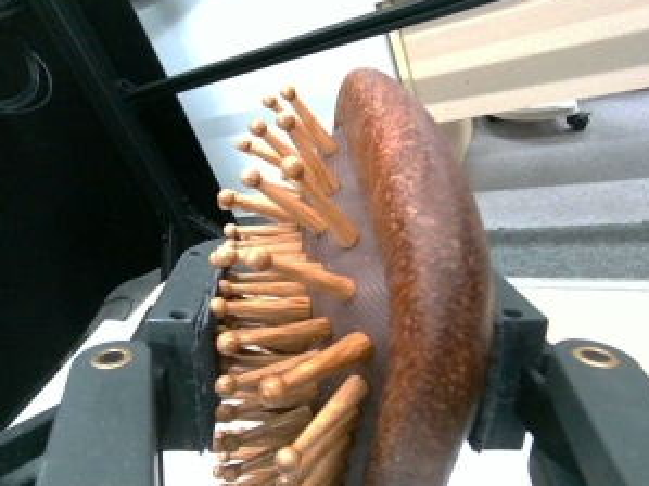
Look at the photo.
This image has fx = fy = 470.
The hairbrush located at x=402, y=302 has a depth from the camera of 0.069m.
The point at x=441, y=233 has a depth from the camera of 0.069m.
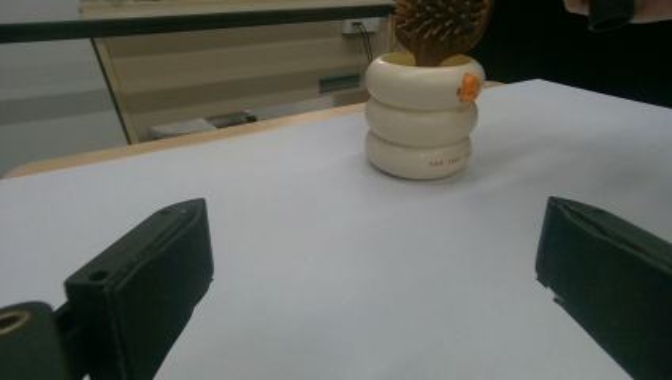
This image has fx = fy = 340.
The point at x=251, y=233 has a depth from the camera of 0.248m.
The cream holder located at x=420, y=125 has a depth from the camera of 0.280m.
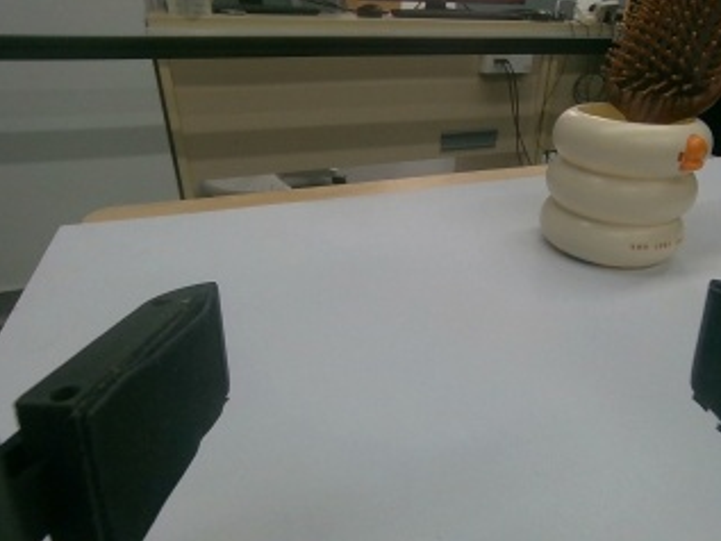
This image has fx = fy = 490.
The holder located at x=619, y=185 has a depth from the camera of 0.302m.
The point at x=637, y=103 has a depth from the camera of 0.316m.
